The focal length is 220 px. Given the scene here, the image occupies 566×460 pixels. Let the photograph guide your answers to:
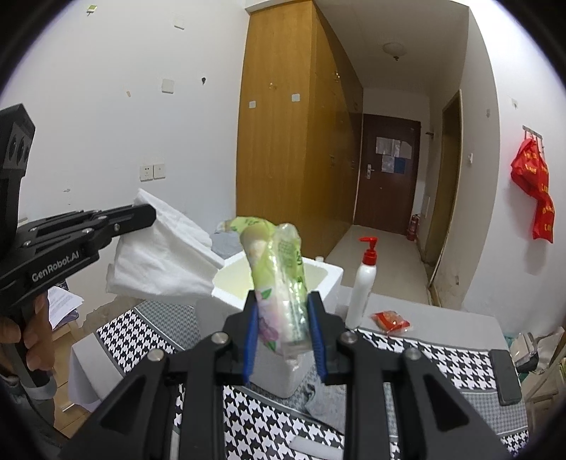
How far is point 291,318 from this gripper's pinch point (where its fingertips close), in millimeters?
28

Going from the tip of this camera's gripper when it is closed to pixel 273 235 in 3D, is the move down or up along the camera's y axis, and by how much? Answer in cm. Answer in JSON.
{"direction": "up", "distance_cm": 4.0}

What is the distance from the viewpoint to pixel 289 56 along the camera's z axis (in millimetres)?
1147

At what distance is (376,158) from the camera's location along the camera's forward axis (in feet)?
10.790

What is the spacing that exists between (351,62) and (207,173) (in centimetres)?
246.7

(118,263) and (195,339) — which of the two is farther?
(195,339)

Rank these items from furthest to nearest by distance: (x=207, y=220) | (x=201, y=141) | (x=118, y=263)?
(x=207, y=220)
(x=201, y=141)
(x=118, y=263)

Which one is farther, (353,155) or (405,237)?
(405,237)

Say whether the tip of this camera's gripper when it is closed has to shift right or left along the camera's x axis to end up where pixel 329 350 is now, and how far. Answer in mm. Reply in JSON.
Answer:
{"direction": "right", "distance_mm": 17}

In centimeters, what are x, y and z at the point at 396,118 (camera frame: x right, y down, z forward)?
(192.2, -207.8, 287.5)

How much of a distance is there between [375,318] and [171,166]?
1260 mm

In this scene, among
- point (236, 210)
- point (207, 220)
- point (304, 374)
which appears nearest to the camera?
point (304, 374)

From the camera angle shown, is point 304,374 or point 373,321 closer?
point 304,374

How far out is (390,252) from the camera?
270.7 cm

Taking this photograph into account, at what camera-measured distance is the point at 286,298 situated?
10.5cm

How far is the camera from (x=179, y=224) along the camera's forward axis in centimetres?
18.0

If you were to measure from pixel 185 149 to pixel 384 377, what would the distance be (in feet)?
4.667

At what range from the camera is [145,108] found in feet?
2.709

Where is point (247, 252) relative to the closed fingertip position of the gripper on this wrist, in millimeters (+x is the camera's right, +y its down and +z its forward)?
(-22, -30, -5)

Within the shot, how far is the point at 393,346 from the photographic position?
36.1cm

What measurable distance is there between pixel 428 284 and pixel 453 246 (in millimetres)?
592

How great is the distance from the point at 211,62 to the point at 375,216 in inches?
134.17

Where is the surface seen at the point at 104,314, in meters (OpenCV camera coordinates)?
(-0.986, 0.406, 0.837)

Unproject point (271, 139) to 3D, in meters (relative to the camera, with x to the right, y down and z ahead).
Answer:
(-0.081, -0.727, 1.430)

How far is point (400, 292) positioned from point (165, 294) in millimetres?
2112

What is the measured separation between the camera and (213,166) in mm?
1415

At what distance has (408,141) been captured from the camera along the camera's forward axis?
2916mm
